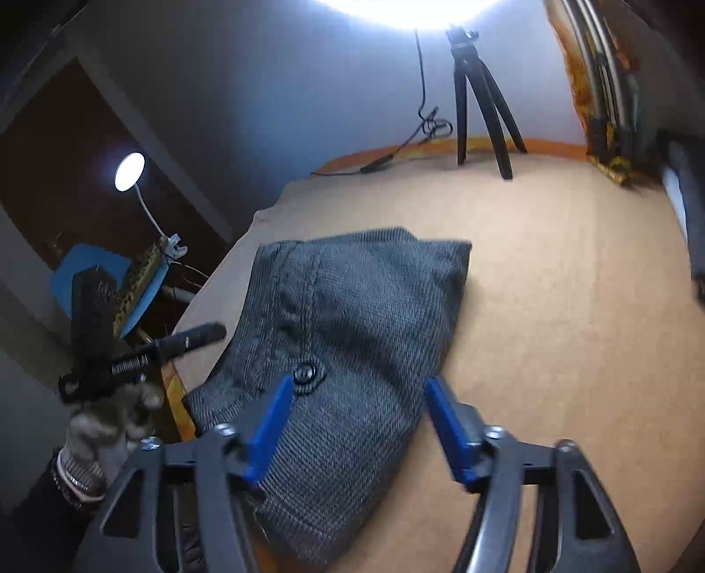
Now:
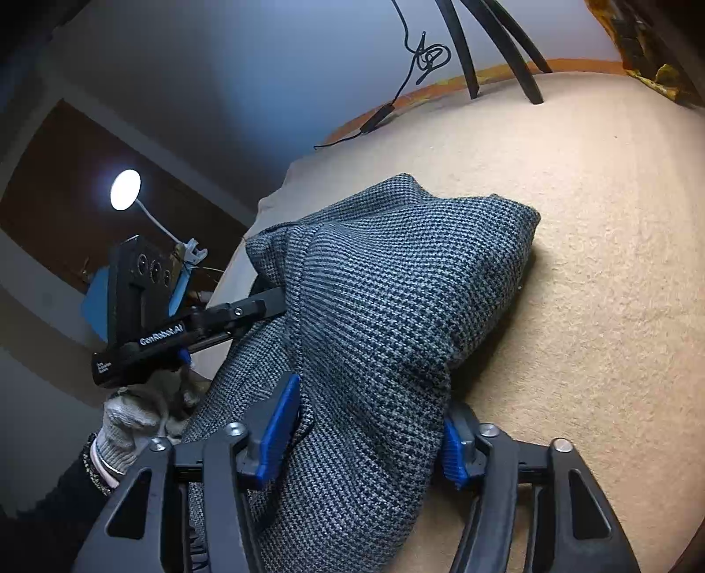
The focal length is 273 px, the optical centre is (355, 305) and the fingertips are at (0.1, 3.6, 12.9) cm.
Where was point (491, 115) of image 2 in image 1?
[471, 182]
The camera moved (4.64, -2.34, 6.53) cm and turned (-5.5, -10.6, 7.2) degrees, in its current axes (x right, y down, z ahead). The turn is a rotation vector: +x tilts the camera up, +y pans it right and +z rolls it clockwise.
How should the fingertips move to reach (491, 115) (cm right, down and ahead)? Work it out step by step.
Same point in image 1: (471, 182)
Lens distortion: too large to triangulate
Depth ≈ 18.3 cm
Right of the camera ≈ 12.5 cm
Down from the camera ≈ -17.6 cm
Offset = (right, down, depth) - fingertips = (12.5, -17.6, 18.3) - (0.1, 3.6, 12.9) = (12.4, -21.2, 5.4) cm
Between the fingers? no
